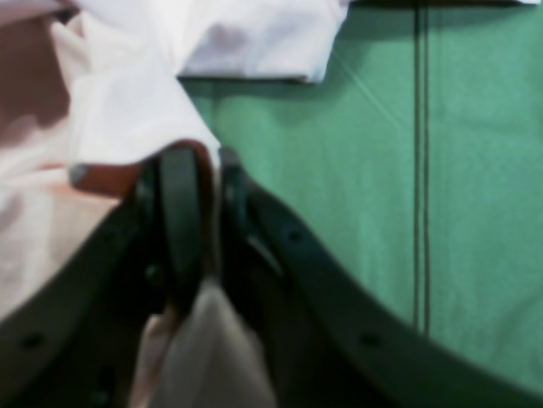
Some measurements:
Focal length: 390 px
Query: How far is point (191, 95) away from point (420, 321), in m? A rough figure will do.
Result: The distance is about 0.19 m.
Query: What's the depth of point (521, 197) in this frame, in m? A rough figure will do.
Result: The camera is 0.28 m from point (521, 197).
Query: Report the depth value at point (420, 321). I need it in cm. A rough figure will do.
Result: Somewhere near 25 cm.
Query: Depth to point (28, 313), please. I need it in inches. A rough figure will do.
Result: 2 in or so.
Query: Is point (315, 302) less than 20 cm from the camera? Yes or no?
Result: Yes
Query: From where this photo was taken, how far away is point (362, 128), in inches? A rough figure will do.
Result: Maybe 10 in.
